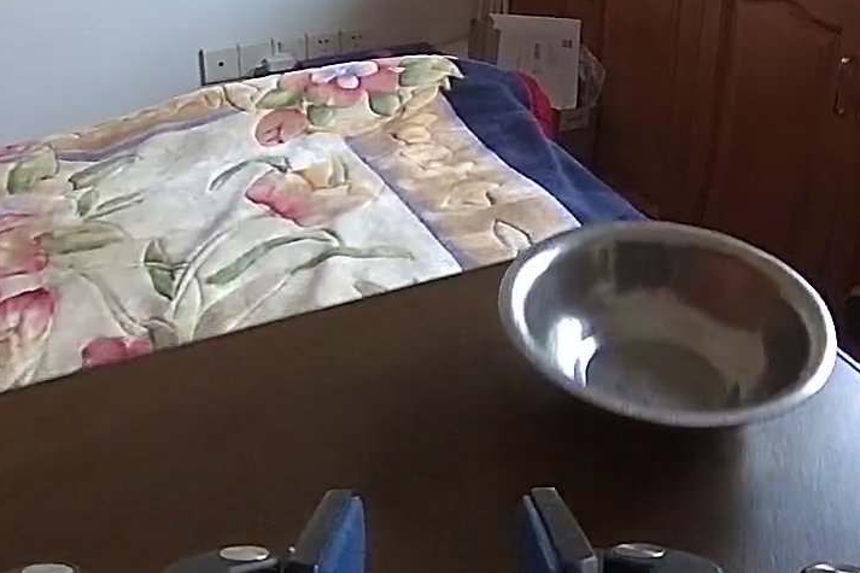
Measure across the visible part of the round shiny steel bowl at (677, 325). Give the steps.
Real size ~ 13.3 cm
Edge pixels: (501, 293), (834, 354)
Apparent size = sqrt((834 - 501)**2 + (354 - 293)**2) = 339 px
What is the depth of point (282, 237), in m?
1.00
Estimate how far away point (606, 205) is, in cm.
115.3
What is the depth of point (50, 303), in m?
0.89
